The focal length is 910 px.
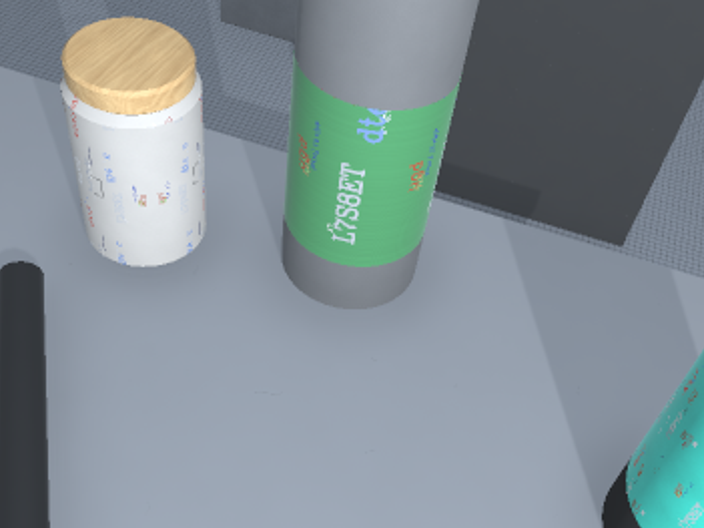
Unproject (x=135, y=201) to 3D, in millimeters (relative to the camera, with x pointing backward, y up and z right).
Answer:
(-524, 35, -122)

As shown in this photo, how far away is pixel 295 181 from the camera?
51.7 centimetres

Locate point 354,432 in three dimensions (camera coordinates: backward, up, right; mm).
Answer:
(-506, -95, 1)

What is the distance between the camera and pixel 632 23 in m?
1.389

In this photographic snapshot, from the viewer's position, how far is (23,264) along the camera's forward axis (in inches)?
20.91

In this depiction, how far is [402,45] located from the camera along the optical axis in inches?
16.73

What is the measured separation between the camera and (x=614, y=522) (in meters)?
0.465

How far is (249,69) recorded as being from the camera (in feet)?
6.345

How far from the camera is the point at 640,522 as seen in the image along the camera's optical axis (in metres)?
0.439

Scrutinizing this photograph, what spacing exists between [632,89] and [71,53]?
1157 millimetres

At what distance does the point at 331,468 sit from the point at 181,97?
214mm

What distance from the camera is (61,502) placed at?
46.2cm

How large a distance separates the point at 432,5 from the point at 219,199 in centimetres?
25.1

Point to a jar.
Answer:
(137,139)
